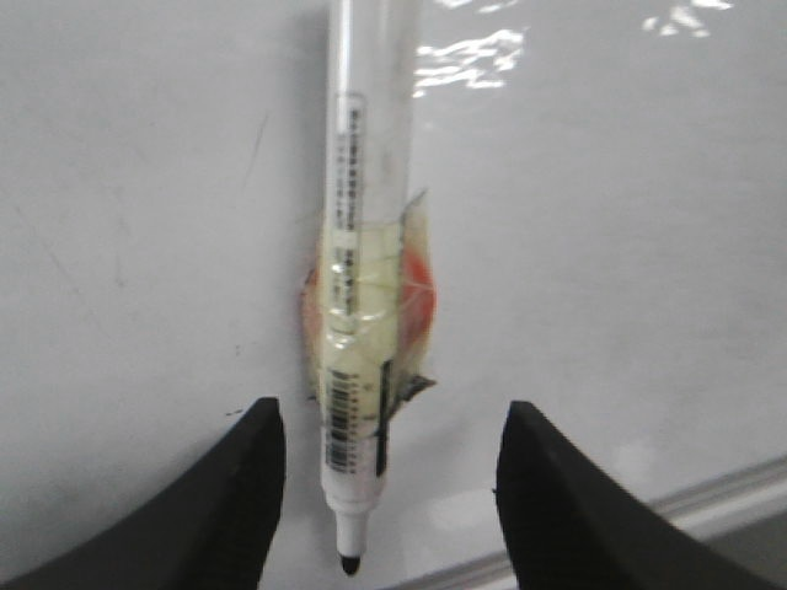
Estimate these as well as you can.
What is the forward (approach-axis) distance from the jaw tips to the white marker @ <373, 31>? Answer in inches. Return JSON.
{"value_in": 0.5}

